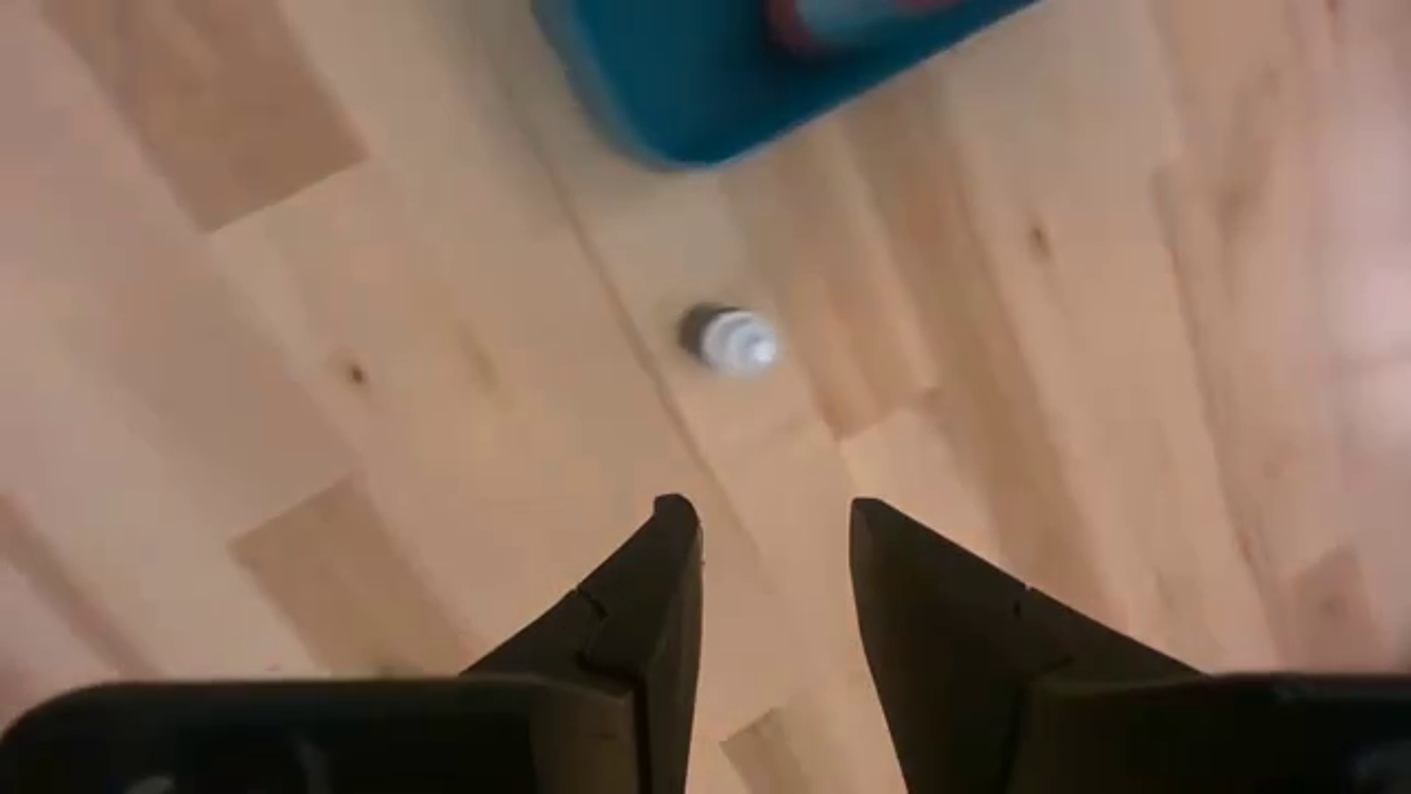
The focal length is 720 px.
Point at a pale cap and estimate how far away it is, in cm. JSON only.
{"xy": [733, 342], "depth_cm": 19.1}
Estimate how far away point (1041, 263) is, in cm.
26.1
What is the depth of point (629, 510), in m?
0.234
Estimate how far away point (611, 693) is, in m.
0.052
